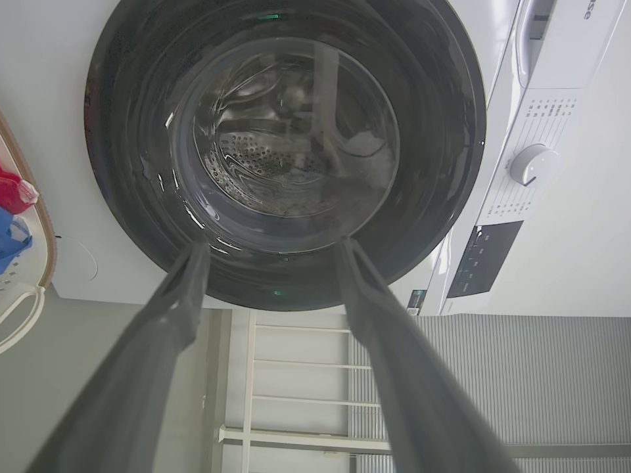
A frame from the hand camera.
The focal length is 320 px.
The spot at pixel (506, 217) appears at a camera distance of 519 millimeters.
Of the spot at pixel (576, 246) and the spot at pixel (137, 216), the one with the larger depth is the spot at pixel (576, 246).
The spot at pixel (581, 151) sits 484 millimeters from the camera.
